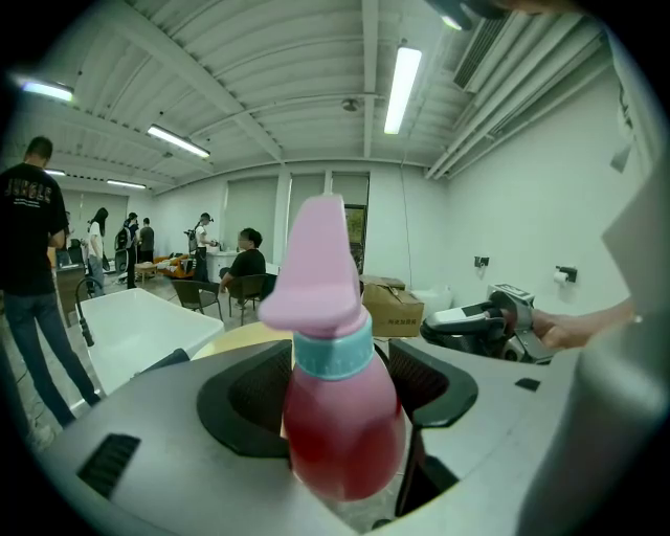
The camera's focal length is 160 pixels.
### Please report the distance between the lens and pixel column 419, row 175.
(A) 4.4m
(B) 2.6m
(B)

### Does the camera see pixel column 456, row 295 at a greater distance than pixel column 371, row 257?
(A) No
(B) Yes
(A)

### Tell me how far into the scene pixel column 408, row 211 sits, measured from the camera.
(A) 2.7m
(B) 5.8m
(A)

